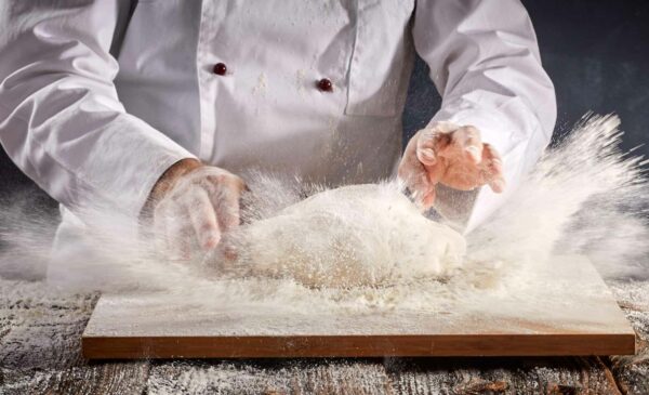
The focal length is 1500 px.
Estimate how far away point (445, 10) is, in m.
2.016
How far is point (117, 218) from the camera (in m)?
1.851
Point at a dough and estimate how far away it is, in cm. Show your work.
Position in the image: (349, 240)
Edge pixels: (235, 242), (462, 238)
Size in the image = √((462 − 235)² + (242 − 238)²) = 227 px
True size ≈ 26.1 cm
Depth = focal length × true size ÷ size in the image = 1500 × 26.1 ÷ 227 = 172.5 cm
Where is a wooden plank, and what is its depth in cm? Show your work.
Position in the image: (368, 330)
Edge pixels: (82, 339), (623, 317)
Size in the image = √((623 − 82)² + (339 − 317)²) = 541 px
True size ≈ 56.8 cm
Depth = focal length × true size ÷ size in the image = 1500 × 56.8 ÷ 541 = 157.5 cm
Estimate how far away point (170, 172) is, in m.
1.787
